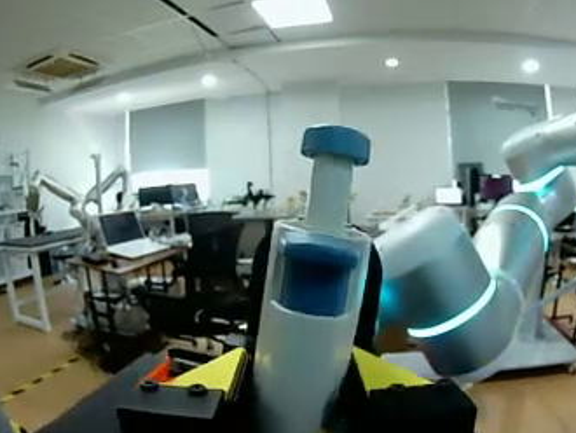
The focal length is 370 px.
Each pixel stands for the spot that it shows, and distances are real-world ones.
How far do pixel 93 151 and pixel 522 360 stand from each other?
6.417 meters

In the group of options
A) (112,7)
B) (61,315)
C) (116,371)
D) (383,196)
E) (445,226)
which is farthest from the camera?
(383,196)

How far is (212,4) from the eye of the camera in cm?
265.2

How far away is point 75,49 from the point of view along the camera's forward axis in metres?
3.086

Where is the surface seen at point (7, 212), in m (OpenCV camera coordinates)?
(-3.555, -0.047, 3.722)

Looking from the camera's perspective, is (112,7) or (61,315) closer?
(112,7)

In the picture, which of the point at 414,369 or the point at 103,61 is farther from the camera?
the point at 103,61

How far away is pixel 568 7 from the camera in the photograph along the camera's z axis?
7.012 feet

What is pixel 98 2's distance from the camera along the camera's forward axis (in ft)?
7.413

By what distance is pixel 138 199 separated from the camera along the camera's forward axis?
6.002 m

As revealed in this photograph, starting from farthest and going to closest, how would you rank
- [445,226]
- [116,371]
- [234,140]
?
[234,140] → [116,371] → [445,226]

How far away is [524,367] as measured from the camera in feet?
5.802

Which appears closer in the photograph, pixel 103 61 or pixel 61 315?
pixel 61 315

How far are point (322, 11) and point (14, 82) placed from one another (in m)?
3.621

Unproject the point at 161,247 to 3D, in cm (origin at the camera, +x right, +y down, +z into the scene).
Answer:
(-81.1, 19.7, 227.9)

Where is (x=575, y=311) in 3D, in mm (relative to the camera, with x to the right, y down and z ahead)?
(2434, 819, 2381)

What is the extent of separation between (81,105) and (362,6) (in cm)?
456.8

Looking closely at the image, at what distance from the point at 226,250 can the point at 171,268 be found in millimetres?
1584

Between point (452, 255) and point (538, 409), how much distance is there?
5.929 feet

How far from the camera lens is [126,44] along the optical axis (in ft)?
10.687

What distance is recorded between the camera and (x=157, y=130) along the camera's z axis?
237.22 inches

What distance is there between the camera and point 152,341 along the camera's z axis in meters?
2.485

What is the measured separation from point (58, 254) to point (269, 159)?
337.2 cm
